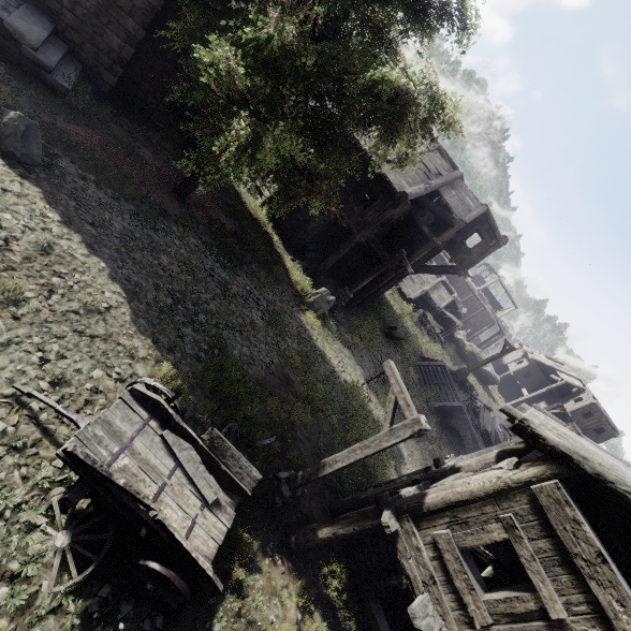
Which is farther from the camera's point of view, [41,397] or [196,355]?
[196,355]

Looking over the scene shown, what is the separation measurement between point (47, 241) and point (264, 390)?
6580 millimetres

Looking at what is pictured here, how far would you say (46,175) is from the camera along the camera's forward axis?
8.58 meters

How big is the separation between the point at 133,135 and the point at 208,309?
8.67 metres

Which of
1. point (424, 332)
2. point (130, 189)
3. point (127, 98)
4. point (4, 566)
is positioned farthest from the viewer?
point (424, 332)

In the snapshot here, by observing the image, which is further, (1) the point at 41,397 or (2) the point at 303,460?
(2) the point at 303,460

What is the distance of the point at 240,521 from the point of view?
24.2ft

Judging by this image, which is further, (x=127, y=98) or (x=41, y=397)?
(x=127, y=98)

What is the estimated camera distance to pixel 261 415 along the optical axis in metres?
9.81

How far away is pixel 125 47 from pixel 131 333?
1170 centimetres

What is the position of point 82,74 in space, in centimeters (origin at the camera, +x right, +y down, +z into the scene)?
(-801, -827, 1155)

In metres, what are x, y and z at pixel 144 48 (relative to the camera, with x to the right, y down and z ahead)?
(-6.87, -10.71, 13.52)

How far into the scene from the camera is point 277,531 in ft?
26.2

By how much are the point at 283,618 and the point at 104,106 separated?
16.3 m

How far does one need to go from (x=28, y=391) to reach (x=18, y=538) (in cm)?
199

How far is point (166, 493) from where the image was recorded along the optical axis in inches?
221

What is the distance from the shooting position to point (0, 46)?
1010 centimetres

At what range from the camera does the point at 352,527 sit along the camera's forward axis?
7.19m

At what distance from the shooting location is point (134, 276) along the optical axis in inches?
354

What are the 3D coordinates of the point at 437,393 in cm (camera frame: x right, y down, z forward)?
(851, 542, 2420)

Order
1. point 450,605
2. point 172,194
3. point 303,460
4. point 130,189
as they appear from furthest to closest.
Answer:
point 172,194
point 130,189
point 303,460
point 450,605

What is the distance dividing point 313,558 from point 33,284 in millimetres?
8606

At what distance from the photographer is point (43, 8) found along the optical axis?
36.9 ft
